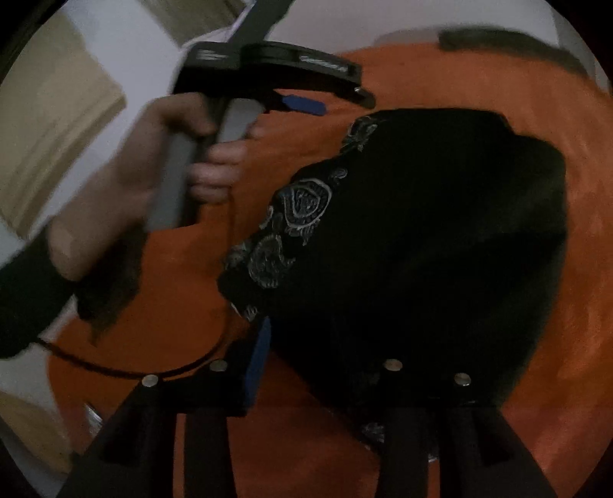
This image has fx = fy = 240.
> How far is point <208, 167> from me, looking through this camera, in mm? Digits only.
149
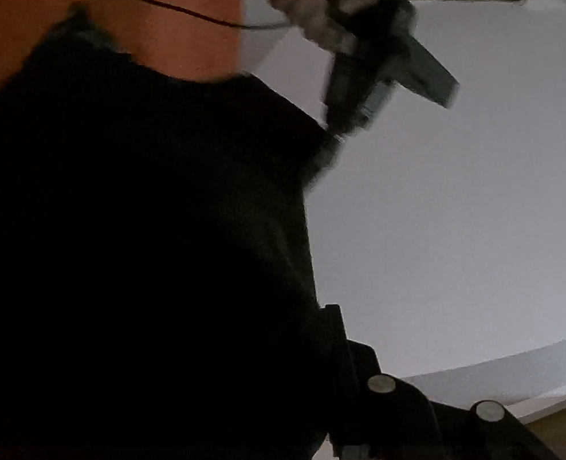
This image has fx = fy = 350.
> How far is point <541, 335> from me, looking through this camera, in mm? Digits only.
1164
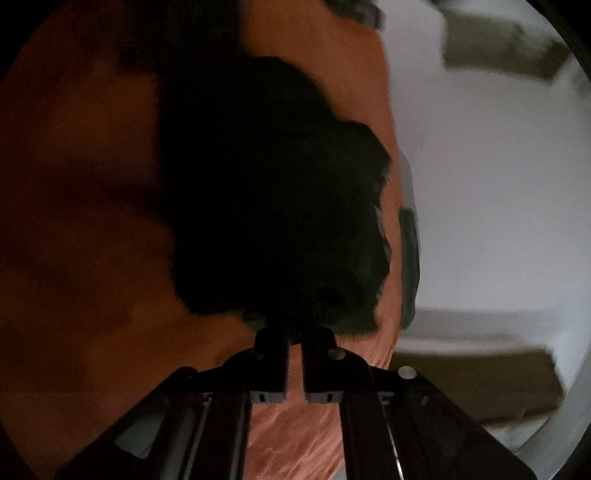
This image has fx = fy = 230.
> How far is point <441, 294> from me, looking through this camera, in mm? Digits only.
1217
